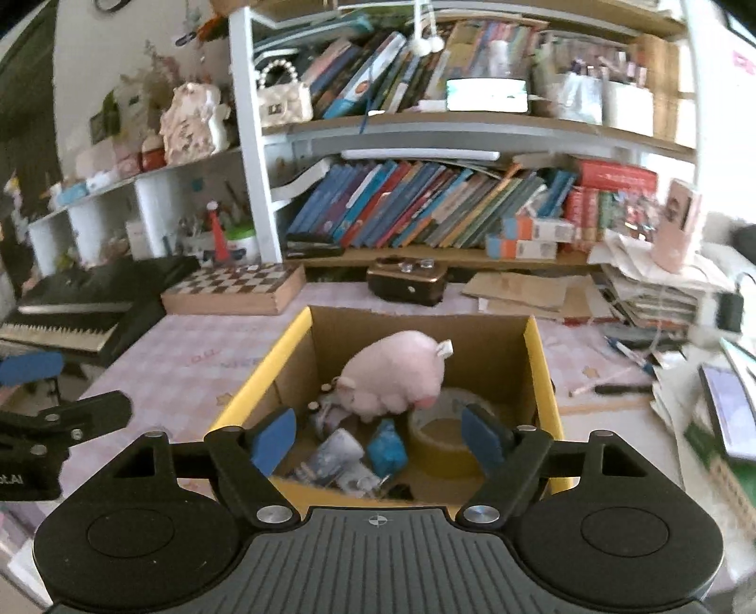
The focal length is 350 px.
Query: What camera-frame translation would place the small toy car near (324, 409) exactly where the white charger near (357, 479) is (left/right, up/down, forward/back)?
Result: 37 millimeters to the right / 53 millimeters down / 55 millimeters back.
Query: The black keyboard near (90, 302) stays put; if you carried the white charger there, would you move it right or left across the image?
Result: Left.
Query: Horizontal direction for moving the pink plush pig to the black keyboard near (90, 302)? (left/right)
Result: Left.
